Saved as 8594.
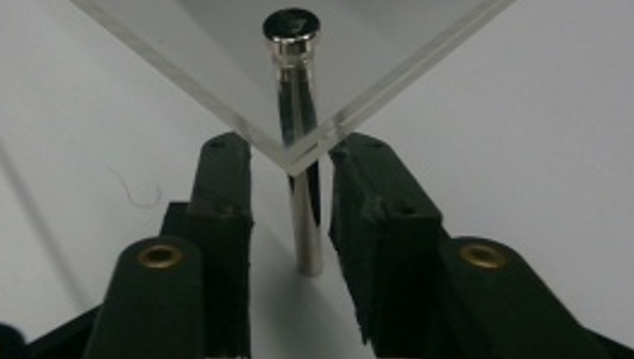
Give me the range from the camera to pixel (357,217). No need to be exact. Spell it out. eighty millimetres
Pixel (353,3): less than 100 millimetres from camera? nope
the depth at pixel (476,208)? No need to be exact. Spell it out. one hundred thirty-nine millimetres
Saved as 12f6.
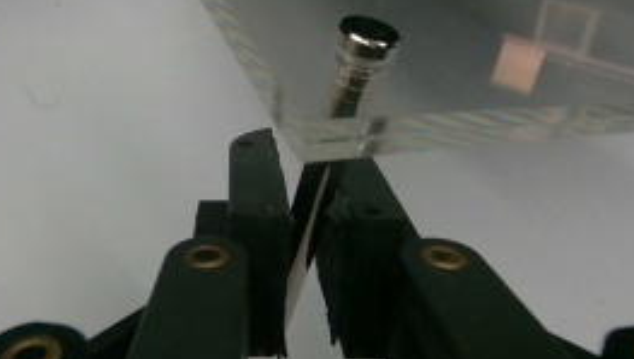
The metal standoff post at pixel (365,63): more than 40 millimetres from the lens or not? yep
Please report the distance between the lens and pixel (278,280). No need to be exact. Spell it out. seventy-five millimetres
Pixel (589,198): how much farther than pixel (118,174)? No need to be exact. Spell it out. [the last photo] fifty-one millimetres
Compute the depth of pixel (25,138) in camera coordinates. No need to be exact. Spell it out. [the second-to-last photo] one hundred thirty-four millimetres
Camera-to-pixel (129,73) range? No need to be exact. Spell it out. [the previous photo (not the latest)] one hundred fifty millimetres
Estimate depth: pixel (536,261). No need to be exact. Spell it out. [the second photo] one hundred ninety-one millimetres
